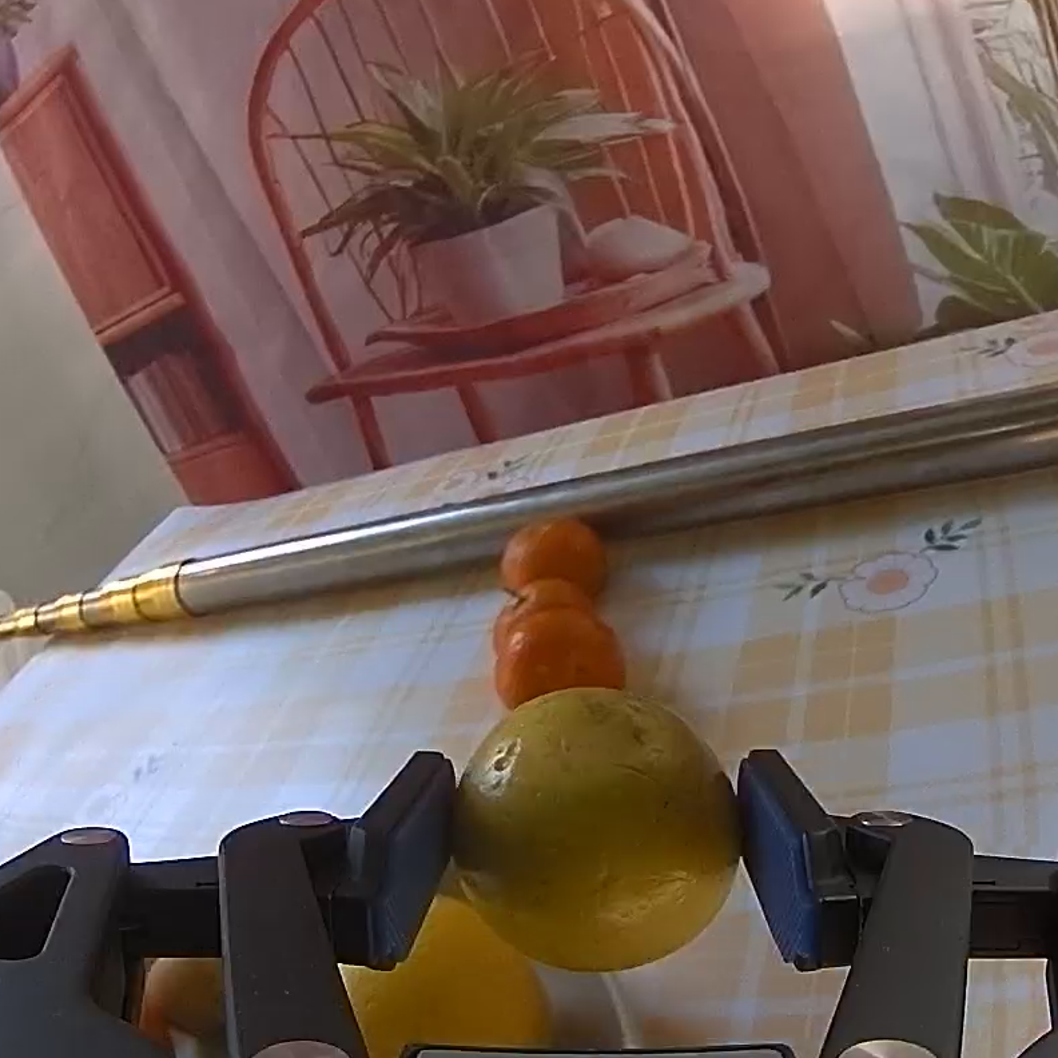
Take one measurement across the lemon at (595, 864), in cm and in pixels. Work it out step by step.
Physical span ≈ 4.0 cm
Opposite edges: (595, 689), (595, 970)
Apparent span = 970 − 689 = 281 px
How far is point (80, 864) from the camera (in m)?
0.081
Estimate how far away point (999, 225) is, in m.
0.662
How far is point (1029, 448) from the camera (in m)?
0.312
